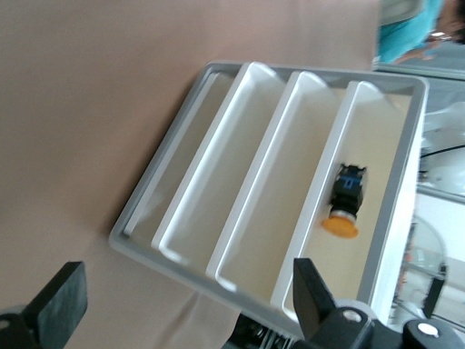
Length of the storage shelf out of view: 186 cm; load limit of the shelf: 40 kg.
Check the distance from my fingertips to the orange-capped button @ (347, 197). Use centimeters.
27.3

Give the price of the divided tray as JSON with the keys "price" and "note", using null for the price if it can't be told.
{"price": null, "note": "The price can't be told from the photo."}

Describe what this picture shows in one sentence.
A grey-rimmed tray with four long pale compartments sits on a smooth tan surface, with a small black part with an orange cap lying in one compartment and dark gripper fingers at the bottom edge.

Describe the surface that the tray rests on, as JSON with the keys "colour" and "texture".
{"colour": "pinkish tan", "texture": "smooth"}

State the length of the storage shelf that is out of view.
186 cm

